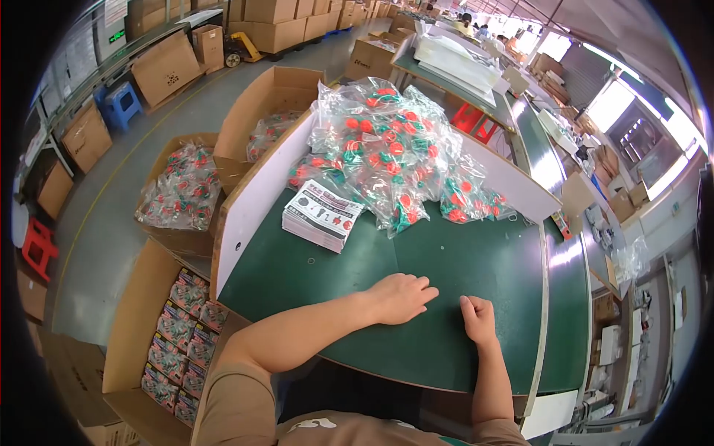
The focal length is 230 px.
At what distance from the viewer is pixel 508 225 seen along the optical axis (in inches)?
24.70

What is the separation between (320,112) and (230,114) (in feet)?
1.885

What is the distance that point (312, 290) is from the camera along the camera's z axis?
422 millimetres

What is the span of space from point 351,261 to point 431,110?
0.428 meters

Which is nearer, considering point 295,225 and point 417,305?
point 417,305

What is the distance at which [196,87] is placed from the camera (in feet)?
7.068

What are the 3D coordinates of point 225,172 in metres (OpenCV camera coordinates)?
(-0.500, -0.177, 0.693)

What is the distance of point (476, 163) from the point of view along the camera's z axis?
570 millimetres

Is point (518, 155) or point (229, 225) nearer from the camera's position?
point (229, 225)

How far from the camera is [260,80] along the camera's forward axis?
0.917 m

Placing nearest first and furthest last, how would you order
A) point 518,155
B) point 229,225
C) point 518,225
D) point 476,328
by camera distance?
1. point 229,225
2. point 476,328
3. point 518,225
4. point 518,155

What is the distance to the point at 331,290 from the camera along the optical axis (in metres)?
0.431

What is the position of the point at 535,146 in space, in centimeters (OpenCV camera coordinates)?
(129.2, -57.7, 131.9)

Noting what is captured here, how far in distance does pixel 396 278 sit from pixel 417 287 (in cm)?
4.1

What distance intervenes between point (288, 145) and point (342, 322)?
322 mm

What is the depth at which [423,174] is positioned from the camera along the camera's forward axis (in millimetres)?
481

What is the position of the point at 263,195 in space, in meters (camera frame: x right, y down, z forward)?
(-0.187, -0.049, 0.388)

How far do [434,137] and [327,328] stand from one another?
17.16 inches

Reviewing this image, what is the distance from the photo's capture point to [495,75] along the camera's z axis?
1.051 m

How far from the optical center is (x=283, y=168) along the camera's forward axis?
0.422 metres

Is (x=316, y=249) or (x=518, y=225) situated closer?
(x=316, y=249)

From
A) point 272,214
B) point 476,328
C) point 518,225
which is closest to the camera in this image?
point 476,328

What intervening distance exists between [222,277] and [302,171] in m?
0.267
